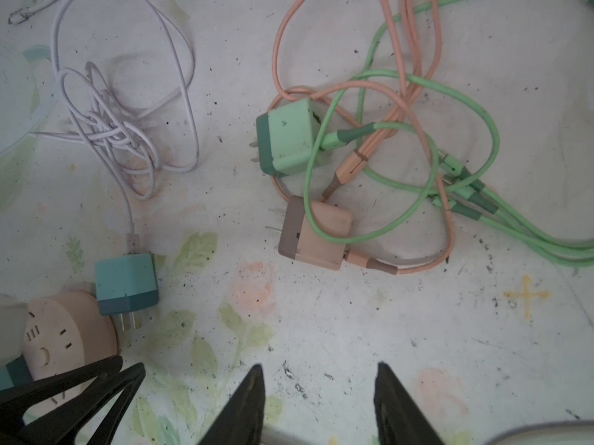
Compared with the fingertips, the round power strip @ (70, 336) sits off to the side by 22.1 cm to the left.
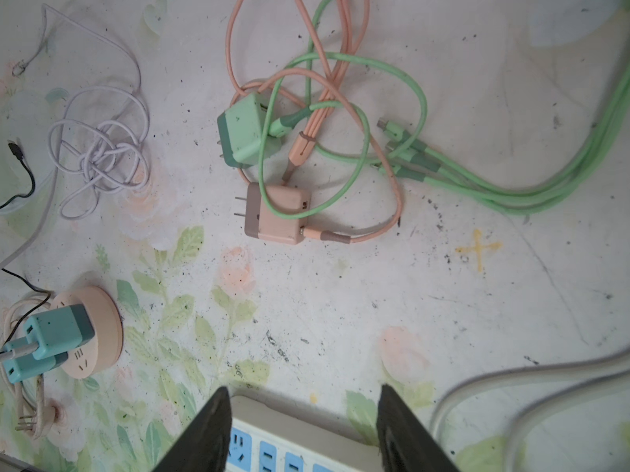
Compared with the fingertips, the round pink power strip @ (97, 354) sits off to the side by 23.9 cm to the left.
